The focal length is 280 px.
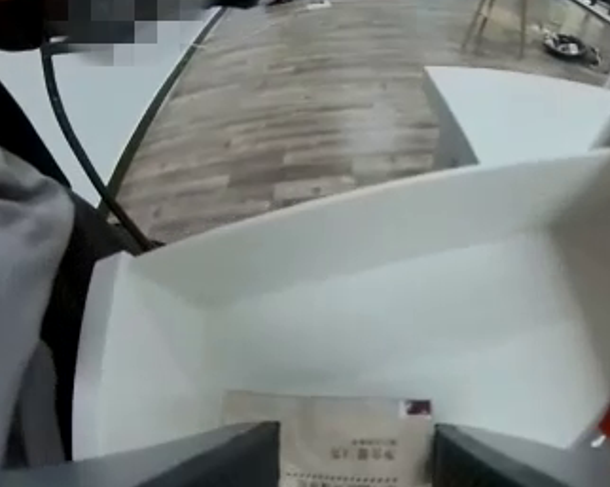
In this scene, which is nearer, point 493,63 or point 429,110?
point 429,110

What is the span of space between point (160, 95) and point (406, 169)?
1744 millimetres

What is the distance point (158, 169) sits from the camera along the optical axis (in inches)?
58.45

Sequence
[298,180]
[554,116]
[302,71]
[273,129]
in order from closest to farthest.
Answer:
[554,116] → [298,180] → [273,129] → [302,71]

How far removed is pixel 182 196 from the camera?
1330 millimetres

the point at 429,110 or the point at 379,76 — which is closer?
the point at 429,110

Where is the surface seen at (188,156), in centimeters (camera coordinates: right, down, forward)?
(-61.2, -45.9, 148.3)

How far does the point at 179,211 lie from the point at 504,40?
9.105 feet

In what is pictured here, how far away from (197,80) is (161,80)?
26.4 cm

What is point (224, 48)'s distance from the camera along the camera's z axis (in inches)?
87.06

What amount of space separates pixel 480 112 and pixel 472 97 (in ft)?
0.074

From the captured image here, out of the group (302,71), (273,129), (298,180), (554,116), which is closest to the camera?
(554,116)

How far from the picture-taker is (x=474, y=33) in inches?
76.48

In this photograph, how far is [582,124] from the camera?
0.582 feet

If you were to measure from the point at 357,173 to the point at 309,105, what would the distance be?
0.600 metres

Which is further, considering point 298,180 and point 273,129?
point 273,129

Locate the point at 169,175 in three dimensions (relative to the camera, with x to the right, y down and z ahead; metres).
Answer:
(-0.690, -0.352, 1.436)

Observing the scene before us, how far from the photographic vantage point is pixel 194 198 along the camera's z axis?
51.46 inches

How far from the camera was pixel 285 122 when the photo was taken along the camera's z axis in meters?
1.488

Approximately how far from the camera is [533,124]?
0.591 ft

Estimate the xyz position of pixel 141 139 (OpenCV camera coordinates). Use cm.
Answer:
(-100.7, -64.6, 167.1)

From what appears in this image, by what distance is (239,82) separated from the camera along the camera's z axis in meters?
1.816

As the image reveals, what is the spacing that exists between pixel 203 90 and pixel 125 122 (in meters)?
0.548
